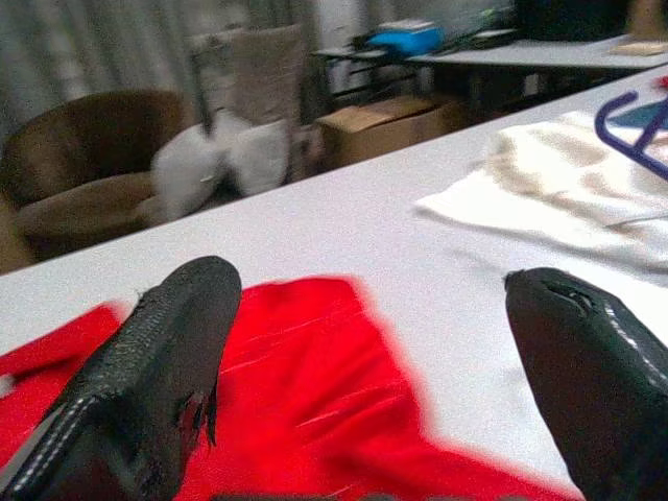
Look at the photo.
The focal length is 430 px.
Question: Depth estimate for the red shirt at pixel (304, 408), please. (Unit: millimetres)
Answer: About 210 mm.

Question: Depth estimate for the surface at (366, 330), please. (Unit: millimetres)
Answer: About 274 mm.

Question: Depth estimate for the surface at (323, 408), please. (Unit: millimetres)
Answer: About 210 mm.

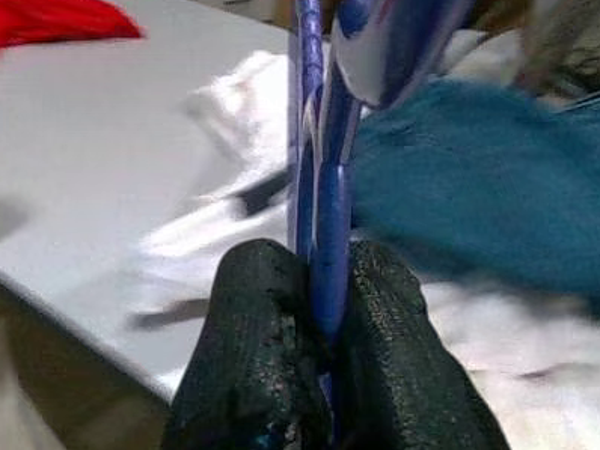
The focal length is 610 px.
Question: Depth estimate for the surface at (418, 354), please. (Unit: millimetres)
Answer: About 69 mm.

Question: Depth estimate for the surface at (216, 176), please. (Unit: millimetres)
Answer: About 487 mm.

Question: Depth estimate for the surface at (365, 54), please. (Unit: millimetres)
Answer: About 60 mm.

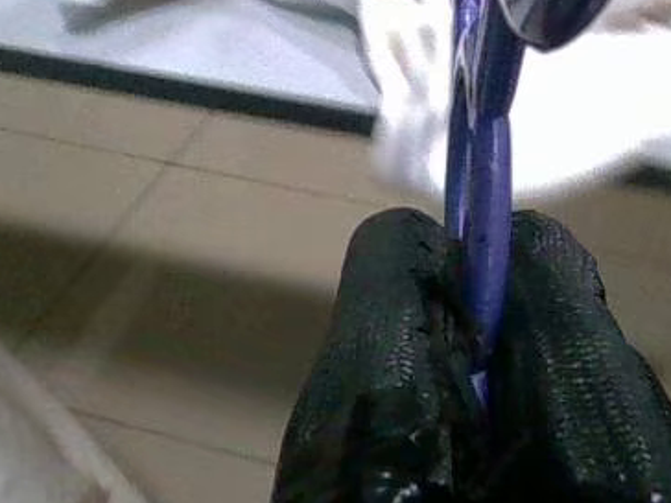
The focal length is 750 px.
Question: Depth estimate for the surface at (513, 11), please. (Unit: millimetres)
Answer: About 58 mm.

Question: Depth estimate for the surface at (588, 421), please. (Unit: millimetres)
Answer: About 59 mm.

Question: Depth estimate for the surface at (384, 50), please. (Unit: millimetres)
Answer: About 343 mm.

